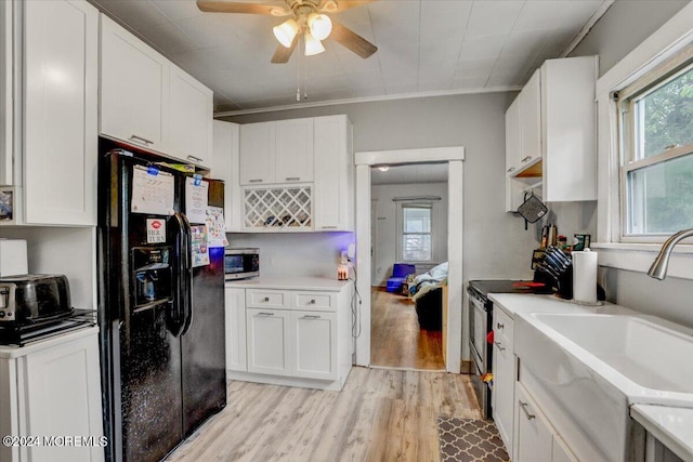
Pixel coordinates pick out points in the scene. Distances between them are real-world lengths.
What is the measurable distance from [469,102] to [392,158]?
2.77ft

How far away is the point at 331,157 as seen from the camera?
109 inches

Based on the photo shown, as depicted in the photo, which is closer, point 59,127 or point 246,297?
point 59,127

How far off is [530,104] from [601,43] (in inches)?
17.8

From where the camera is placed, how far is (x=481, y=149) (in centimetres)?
280

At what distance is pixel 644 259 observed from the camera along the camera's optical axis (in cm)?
142

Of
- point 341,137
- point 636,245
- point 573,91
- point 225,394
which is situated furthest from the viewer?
point 341,137

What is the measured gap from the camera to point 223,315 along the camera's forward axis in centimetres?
223

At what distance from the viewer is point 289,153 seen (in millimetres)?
2859

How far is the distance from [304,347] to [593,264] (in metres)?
2.04

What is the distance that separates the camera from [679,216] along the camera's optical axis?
54.1 inches

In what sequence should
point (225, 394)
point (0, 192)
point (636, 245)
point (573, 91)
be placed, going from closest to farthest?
point (0, 192)
point (636, 245)
point (573, 91)
point (225, 394)

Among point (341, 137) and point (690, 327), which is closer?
point (690, 327)

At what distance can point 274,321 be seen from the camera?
8.48ft

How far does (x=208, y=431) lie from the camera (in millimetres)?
2006

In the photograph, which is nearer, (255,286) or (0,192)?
(0,192)

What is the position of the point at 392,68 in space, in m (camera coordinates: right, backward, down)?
(0.36, -2.44, -1.28)

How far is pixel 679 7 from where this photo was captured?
1.29 m

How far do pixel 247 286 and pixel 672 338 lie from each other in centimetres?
253

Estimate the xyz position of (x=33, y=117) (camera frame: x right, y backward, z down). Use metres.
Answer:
(-1.23, -1.21, -0.44)

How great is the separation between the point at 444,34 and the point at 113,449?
293 cm

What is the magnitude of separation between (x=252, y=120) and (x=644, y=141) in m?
3.11

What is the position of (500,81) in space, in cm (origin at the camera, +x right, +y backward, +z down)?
(132, -264, -127)
